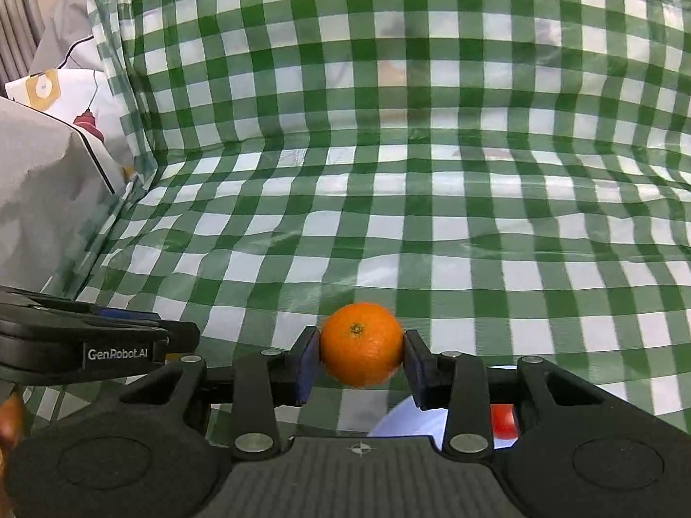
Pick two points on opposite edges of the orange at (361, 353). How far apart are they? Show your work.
Physical size ≈ 3.4 cm
Endpoints: (361, 303), (361, 386)
Size in pixels = 386 − 303 = 83 px
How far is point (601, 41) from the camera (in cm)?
31.0
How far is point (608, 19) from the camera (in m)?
0.291
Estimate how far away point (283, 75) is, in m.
0.400
